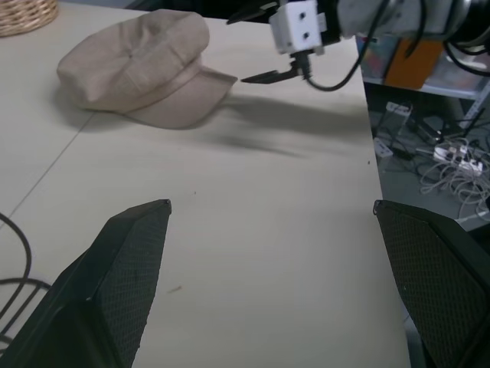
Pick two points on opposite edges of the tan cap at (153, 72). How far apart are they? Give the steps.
True span ≈ 19.6 cm
Edge pixels: (89, 108), (208, 43)
Apparent span = √((208 - 89)² + (108 - 43)²) = 136 px
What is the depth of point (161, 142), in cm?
38.8
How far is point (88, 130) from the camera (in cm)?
40.0
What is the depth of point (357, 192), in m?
0.345
